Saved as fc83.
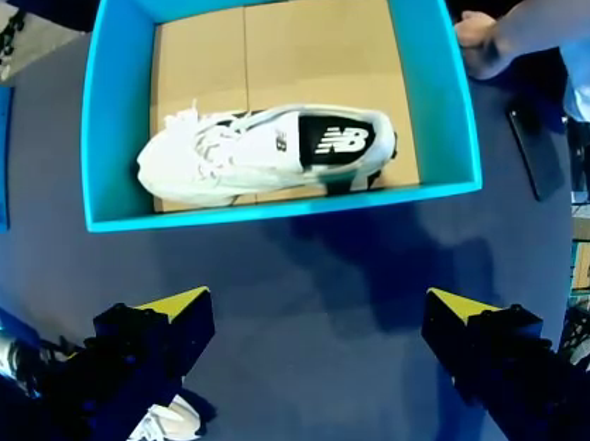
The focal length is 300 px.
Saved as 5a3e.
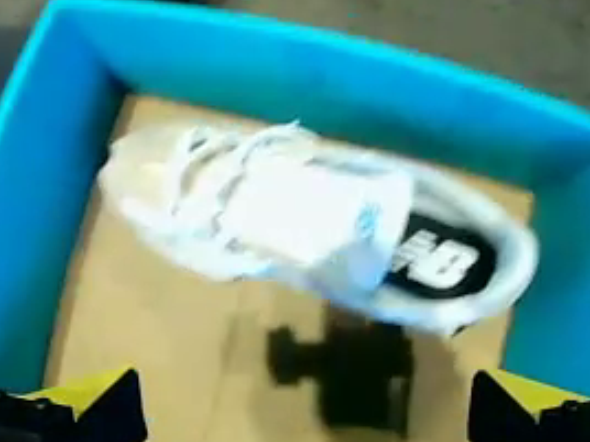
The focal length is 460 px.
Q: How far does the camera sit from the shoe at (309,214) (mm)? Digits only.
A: 246
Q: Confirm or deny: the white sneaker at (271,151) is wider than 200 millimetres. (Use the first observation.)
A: no
